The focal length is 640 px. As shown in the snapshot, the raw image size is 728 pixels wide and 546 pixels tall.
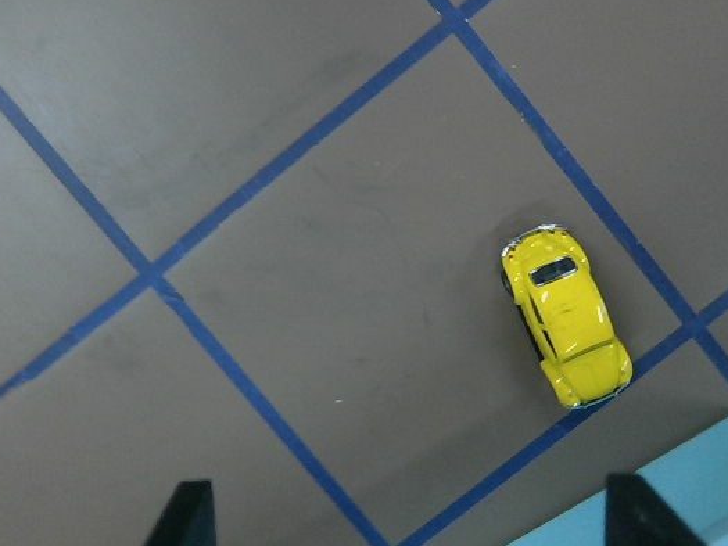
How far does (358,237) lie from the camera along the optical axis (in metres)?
0.390

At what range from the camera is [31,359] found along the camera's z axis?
0.403 metres

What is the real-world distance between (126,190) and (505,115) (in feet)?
0.764

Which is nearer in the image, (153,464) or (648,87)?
(648,87)

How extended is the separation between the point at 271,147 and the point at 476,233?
13.5cm

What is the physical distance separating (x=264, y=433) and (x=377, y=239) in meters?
0.142

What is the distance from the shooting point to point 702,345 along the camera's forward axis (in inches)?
15.50

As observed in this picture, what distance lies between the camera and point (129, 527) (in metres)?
0.415

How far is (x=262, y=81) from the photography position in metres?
0.379

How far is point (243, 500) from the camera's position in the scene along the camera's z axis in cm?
41.2

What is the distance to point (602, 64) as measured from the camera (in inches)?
14.74

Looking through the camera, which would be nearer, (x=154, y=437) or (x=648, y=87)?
(x=648, y=87)

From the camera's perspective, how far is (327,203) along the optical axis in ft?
1.273

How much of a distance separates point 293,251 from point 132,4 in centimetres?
17.5

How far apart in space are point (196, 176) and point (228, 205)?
0.085ft

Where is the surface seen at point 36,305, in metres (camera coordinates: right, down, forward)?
(-0.204, 0.020, 0.399)

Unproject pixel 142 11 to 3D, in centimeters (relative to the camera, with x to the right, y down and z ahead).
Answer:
(-13.2, -15.5, 37.6)

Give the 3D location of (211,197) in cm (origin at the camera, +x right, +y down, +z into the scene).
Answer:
(-9.3, -4.6, 38.9)

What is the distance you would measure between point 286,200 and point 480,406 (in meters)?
0.176

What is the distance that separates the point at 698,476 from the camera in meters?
0.353
